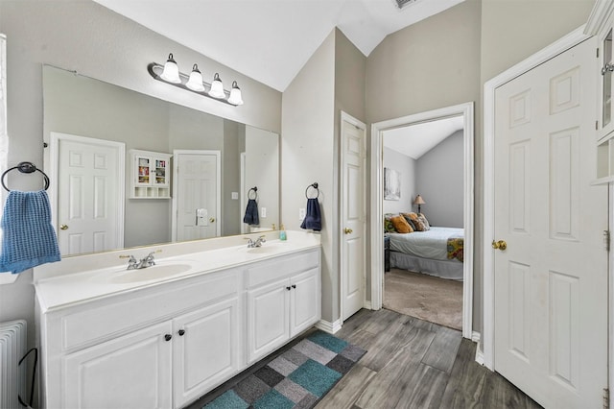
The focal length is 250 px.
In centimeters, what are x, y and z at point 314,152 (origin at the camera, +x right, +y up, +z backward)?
(7, 51, -246)

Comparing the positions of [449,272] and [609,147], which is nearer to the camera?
[609,147]

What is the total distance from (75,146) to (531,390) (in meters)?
3.15

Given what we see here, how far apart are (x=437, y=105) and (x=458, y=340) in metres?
2.16

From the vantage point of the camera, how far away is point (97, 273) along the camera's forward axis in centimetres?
148

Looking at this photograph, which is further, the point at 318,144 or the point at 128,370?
the point at 318,144

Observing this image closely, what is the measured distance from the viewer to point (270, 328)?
6.29ft

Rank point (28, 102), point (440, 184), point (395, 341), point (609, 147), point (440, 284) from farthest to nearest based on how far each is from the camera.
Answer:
point (440, 184) → point (440, 284) → point (395, 341) → point (28, 102) → point (609, 147)

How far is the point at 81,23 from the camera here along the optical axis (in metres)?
1.49

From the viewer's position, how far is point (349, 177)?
2615mm

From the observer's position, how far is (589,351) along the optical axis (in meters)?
1.32

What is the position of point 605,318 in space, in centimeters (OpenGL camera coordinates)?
(148, -56, -125)

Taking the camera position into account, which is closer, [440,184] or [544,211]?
[544,211]

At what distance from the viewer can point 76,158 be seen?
4.86 feet

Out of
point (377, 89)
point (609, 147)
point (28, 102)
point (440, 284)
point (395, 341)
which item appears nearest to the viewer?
point (609, 147)

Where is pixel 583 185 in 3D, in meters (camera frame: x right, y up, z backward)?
(1.47, 0.10, -1.34)

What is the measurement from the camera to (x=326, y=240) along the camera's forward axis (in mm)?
2402

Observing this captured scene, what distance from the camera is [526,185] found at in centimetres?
162

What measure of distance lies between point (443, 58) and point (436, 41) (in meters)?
0.19

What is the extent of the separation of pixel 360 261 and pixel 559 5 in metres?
2.40

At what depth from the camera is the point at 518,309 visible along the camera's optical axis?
1.67 metres

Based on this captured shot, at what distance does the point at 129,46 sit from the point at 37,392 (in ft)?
6.87

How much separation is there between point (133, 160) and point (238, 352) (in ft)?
4.84
